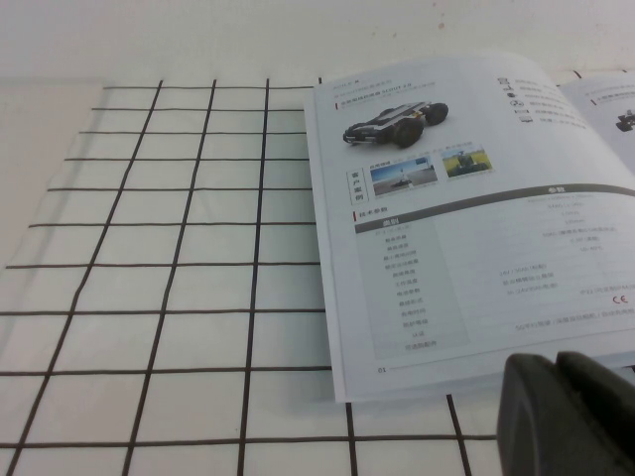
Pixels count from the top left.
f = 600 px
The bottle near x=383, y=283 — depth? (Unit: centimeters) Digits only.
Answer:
Can't see any bottle
